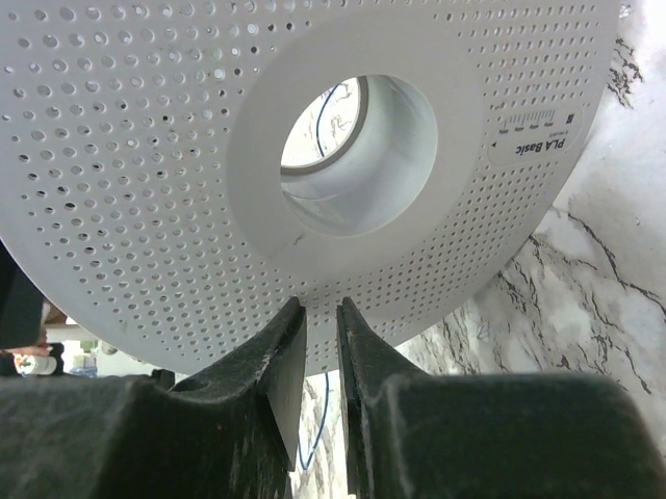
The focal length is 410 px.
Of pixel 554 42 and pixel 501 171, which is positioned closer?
pixel 554 42

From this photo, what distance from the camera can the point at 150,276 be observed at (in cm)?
12.0

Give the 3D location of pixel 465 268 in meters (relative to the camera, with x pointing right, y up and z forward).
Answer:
(0.058, -0.007, 0.182)

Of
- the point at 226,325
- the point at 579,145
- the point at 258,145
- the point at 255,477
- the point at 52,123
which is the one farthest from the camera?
the point at 579,145

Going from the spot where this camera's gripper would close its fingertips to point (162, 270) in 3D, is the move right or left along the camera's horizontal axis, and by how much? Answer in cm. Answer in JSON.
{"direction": "left", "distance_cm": 4.6}

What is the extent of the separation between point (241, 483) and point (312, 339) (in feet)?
0.333

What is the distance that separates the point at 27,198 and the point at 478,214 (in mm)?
147

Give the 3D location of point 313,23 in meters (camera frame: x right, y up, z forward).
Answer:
(-0.006, 0.057, 0.100)

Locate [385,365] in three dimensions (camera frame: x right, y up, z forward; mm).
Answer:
(10, -23, 84)

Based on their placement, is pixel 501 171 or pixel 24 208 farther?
pixel 501 171

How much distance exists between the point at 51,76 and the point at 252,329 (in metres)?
0.096

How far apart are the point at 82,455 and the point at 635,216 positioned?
0.182 m

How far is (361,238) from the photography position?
5.74 inches

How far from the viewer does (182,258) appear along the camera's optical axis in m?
0.122

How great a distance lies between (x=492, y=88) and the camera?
13.2 cm

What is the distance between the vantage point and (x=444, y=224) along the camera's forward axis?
0.159 meters

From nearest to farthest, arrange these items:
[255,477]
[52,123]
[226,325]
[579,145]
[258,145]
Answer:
[255,477]
[52,123]
[258,145]
[226,325]
[579,145]

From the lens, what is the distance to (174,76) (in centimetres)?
9.4

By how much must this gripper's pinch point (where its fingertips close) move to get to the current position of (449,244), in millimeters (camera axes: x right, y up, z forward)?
(52, 23, 17)

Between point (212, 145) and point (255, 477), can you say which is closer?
point (255, 477)

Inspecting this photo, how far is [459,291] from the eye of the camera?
19.1cm

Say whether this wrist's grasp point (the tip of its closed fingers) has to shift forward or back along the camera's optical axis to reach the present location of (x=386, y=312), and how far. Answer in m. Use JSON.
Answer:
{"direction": "forward", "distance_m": 0.026}

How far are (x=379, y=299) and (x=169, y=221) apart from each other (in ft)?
0.294

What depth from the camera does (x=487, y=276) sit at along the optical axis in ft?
0.637

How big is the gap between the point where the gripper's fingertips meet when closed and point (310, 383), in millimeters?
240

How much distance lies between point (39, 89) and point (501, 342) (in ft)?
0.655

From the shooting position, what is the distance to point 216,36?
0.092 m
